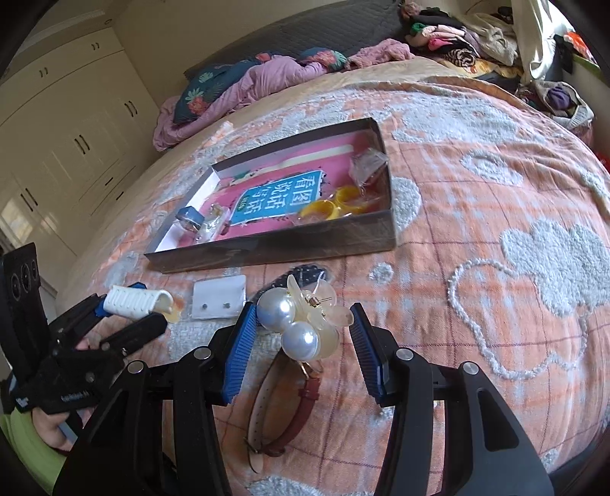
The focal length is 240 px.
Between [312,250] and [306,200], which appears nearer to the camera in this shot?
[312,250]

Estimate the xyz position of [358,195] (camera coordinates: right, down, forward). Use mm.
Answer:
(52, -51, 213)

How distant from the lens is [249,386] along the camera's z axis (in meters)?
0.15

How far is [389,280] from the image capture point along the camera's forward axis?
16.5 centimetres

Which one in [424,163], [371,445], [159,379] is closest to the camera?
[159,379]

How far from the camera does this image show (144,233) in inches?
17.24

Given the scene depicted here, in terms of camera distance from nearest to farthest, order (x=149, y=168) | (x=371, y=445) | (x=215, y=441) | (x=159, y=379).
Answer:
(x=215, y=441) → (x=159, y=379) → (x=371, y=445) → (x=149, y=168)

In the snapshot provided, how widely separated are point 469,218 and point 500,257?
0.05m

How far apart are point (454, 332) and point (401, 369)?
0.08m

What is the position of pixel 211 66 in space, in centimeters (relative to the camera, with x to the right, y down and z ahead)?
(-68.0, -136.1, 123.5)

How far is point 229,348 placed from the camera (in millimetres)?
80

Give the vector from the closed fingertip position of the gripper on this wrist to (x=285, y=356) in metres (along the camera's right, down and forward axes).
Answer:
(-0.014, 0.039, 0.025)

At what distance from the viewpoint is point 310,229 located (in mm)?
175

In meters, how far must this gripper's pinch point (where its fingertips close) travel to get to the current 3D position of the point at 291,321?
0.02

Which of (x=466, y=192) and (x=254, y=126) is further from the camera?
(x=254, y=126)

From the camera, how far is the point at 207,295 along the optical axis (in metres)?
0.22

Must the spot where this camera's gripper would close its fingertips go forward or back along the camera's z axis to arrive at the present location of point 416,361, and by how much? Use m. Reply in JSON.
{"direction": "back", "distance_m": 0.061}

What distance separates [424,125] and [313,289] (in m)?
0.34

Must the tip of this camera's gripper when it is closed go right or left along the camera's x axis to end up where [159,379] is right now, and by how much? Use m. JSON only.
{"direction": "left", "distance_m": 0.052}

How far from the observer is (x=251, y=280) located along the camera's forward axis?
8.66 inches

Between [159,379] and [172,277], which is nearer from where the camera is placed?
[159,379]

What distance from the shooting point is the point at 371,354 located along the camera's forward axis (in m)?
0.08

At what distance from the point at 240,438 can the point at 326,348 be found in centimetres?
10.4

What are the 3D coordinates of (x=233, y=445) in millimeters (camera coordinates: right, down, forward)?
(-52, 143, 122)

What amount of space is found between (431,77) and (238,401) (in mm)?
840

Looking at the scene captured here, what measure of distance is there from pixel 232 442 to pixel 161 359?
0.12 metres

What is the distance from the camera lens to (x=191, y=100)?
1.18m
